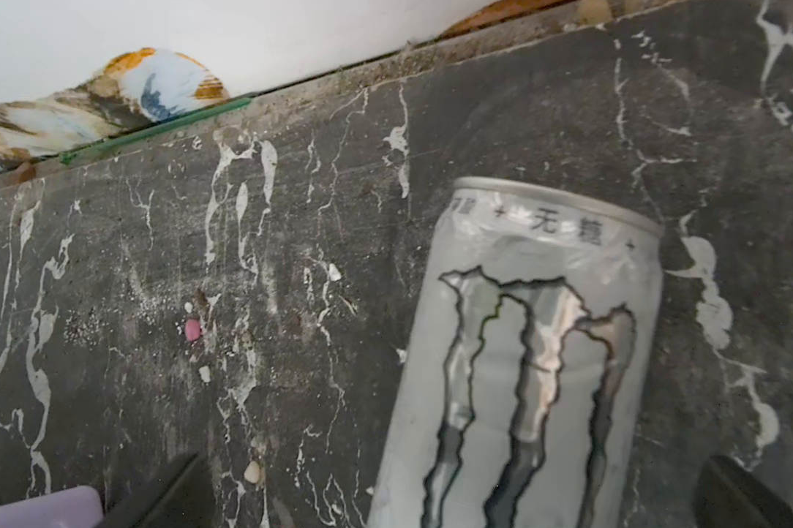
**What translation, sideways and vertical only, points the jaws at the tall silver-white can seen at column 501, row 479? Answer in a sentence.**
Move 0.3 inches to the right and 0.1 inches down to align with the tall silver-white can seen at column 501, row 479.

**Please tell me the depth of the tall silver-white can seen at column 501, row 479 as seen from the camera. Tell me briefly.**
The depth is 3.8 inches.

